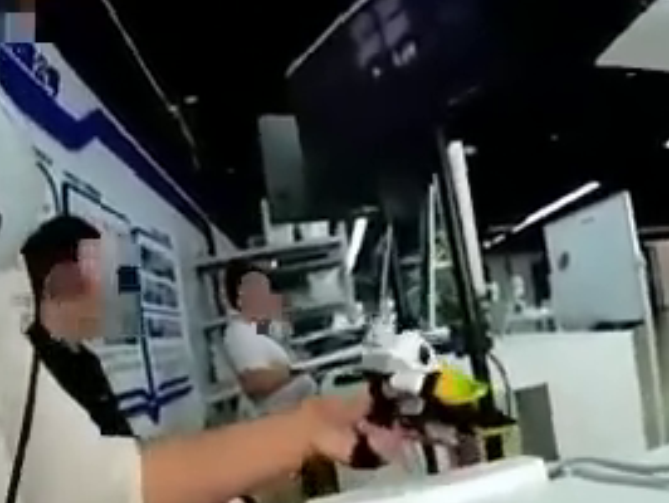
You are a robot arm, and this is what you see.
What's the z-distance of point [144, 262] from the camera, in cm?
Roughly 358.1 centimetres
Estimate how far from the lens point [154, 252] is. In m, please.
Roughly 3.832 metres
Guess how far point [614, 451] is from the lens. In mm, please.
Roughly 1688 millimetres
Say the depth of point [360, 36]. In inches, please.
Roughly 41.3 inches
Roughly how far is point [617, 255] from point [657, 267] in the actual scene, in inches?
Roughly 114.1 inches
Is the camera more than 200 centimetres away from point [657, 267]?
Yep
